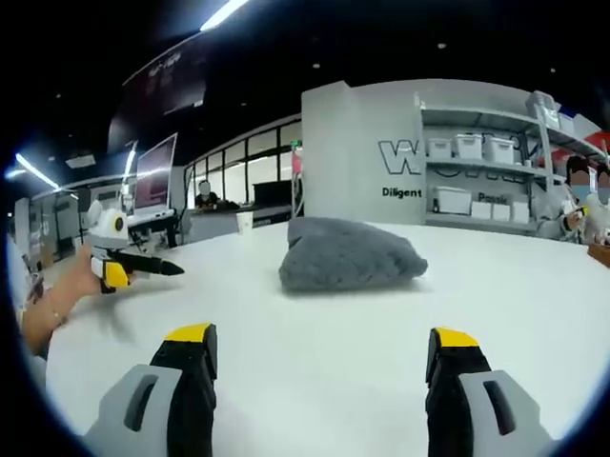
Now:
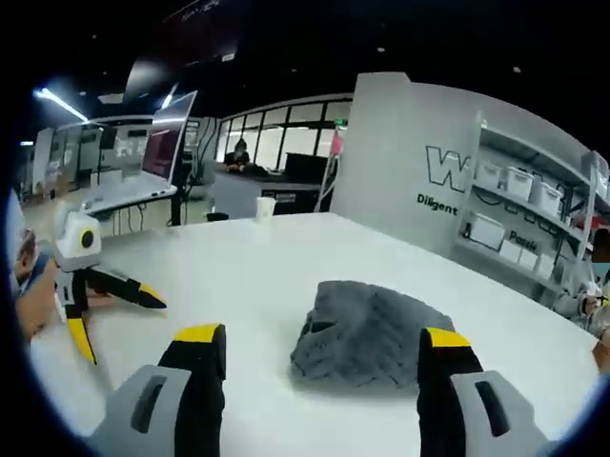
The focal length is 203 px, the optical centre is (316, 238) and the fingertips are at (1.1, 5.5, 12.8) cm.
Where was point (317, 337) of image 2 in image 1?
[299, 248]
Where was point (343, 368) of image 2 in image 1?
[325, 269]
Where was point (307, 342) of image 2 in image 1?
[292, 254]
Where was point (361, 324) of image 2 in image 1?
[332, 237]
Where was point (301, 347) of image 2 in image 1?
[288, 258]
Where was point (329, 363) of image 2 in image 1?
[313, 266]
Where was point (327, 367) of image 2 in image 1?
[311, 270]
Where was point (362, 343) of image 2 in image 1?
[337, 249]
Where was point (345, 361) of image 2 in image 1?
[326, 263]
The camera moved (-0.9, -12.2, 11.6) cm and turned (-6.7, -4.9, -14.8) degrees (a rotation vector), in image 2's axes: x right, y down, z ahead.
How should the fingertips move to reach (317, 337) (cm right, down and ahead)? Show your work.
In image 1: (299, 248)
Lens distortion: too large to triangulate
Depth ≈ 18.2 cm
Right of the camera ≈ 0.1 cm
Down from the camera ≈ 9.8 cm
Offset = (right, down, depth) - fingertips = (0.1, 9.8, 18.2) - (1.1, 5.5, 12.8) = (-1.0, 4.3, 5.4) cm
Between the fingers? no
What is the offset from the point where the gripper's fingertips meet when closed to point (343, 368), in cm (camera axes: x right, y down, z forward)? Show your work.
In image 1: (325, 269)
Lens distortion: too large to triangulate
Depth ≈ 16.6 cm
Right of the camera ≈ 2.6 cm
Down from the camera ≈ 12.8 cm
Offset = (right, down, depth) - fingertips = (2.6, 12.8, 16.6) - (1.1, 5.5, 12.8) = (1.5, 7.3, 3.8) cm
Between the fingers? no
